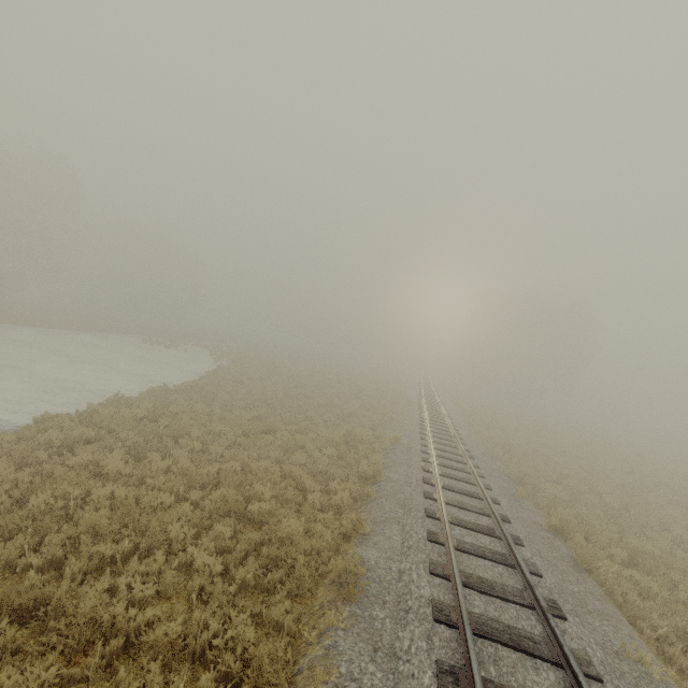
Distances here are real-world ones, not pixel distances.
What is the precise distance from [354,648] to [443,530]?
13.9ft

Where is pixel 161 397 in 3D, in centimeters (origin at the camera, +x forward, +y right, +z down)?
(1530, -811, 237)

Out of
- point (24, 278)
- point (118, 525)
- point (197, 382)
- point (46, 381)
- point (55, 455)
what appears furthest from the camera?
point (24, 278)

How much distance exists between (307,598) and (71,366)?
74.3ft

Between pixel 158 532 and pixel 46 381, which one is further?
pixel 46 381

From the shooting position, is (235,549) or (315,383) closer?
(235,549)

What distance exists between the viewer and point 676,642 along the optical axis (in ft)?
22.9

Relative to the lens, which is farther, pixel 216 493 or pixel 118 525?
pixel 216 493

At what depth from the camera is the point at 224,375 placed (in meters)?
25.0

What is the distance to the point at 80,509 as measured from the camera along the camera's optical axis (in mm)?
7254

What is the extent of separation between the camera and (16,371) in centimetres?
1795

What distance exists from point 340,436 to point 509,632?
32.7ft

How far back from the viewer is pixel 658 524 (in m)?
13.8

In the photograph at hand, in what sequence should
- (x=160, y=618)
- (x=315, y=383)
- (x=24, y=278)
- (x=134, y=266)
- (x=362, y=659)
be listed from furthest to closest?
(x=134, y=266)
(x=24, y=278)
(x=315, y=383)
(x=160, y=618)
(x=362, y=659)

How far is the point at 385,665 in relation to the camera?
4805 millimetres

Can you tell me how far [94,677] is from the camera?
4289 millimetres

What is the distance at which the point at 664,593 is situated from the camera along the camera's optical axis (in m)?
8.26

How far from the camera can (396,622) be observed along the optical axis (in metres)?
5.60

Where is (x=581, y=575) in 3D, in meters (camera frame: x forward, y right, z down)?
(8.32, 5.73, 5.60)
